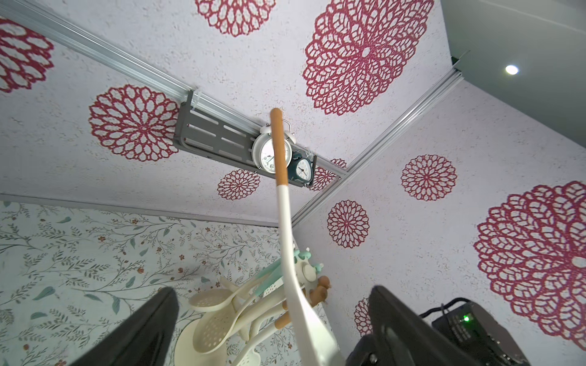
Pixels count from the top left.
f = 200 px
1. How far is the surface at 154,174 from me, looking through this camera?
About 61.1 cm.
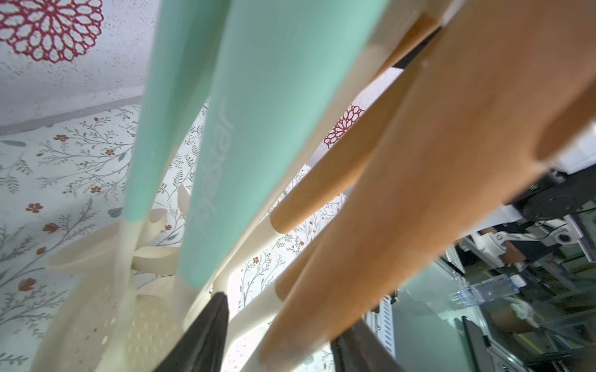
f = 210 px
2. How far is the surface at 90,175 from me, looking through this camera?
About 37.1 cm.
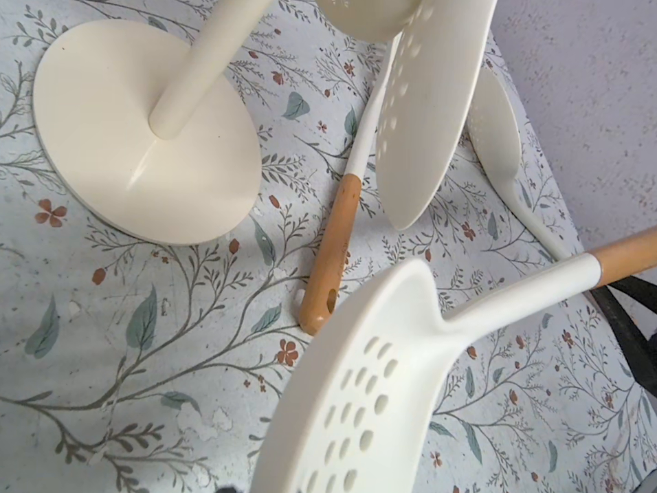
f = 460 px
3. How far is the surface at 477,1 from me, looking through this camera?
About 15.4 cm.
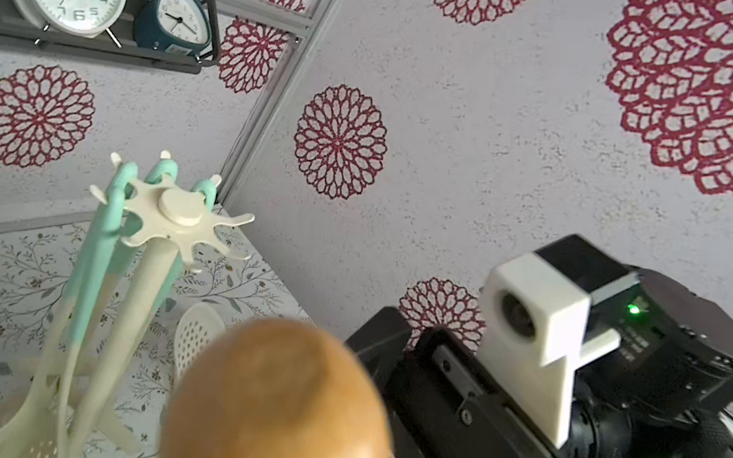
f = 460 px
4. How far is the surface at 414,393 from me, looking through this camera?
About 24.1 cm.
